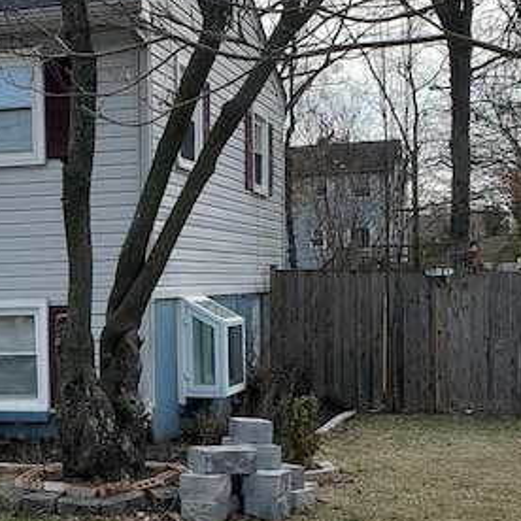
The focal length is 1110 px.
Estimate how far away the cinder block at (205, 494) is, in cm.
681.2
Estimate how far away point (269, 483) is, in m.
6.828
